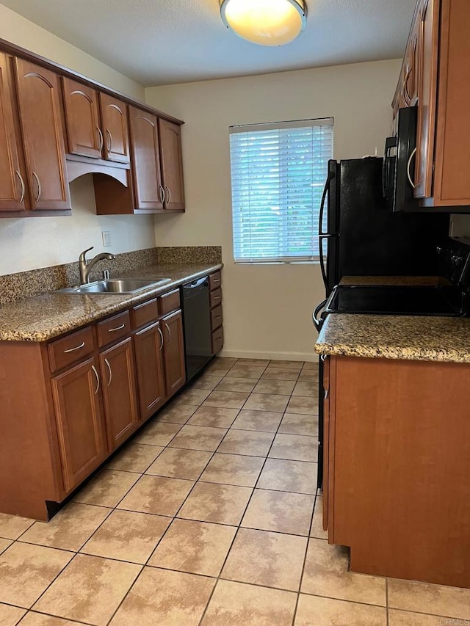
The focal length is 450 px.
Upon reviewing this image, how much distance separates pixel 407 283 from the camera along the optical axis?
2.80 meters

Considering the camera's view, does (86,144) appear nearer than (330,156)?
Yes

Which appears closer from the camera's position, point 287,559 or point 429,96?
point 429,96

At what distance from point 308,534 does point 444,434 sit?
795mm

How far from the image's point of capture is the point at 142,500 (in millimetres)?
2240

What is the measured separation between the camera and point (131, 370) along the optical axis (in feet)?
8.80

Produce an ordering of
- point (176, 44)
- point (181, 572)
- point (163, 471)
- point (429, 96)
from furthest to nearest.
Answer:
point (176, 44) → point (163, 471) → point (181, 572) → point (429, 96)

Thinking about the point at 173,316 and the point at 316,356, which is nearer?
the point at 173,316

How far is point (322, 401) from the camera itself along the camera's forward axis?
2.25 metres

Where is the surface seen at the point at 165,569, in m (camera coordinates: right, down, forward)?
(-0.27, 1.01, 1.79)

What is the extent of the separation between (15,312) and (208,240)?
7.43ft

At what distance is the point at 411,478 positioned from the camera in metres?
1.62

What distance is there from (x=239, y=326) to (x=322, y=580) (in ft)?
9.19

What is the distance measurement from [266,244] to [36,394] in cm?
263

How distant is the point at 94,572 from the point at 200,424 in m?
1.32

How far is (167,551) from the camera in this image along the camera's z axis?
1893 mm

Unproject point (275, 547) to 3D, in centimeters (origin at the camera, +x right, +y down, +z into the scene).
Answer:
(17, 98, 190)

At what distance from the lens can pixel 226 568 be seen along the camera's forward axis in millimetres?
1793

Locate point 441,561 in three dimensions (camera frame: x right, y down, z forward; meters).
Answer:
(0.75, 0.90, 1.65)

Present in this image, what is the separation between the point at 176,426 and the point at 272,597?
1.50 m

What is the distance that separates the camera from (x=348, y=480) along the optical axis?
5.50 feet

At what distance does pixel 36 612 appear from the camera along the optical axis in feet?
5.30

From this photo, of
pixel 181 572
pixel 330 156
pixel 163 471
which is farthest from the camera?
pixel 330 156
